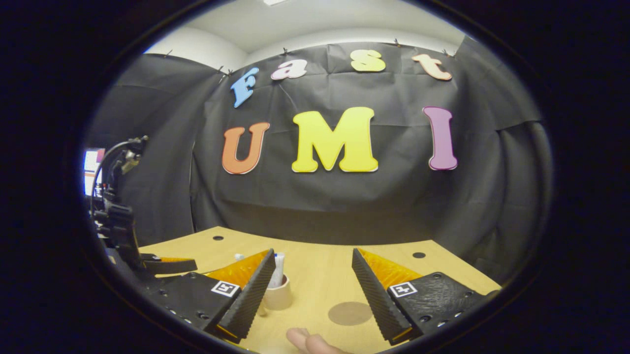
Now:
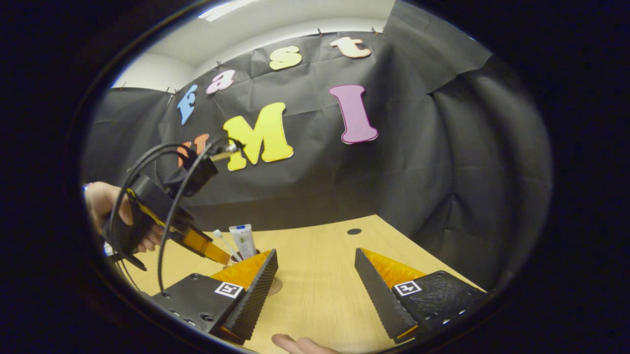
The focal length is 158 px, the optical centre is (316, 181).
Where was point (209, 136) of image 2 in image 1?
[270, 126]
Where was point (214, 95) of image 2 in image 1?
[282, 82]
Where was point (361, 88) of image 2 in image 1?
[449, 114]
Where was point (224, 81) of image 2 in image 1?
[295, 70]
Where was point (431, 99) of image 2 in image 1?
[498, 137]
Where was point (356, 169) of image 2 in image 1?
[433, 195]
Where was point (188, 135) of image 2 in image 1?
[242, 120]
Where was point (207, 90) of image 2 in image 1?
[273, 76]
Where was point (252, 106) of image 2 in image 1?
[333, 104]
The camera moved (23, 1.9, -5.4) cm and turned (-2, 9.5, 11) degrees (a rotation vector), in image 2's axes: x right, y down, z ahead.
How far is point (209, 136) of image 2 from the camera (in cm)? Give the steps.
In image 1: (270, 126)
Lens distortion: too large to triangulate
Estimated depth ≈ 75.9 cm
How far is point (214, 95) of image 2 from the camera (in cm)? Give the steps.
In image 1: (282, 82)
Lens distortion: too large to triangulate
Estimated depth ≈ 74.6 cm
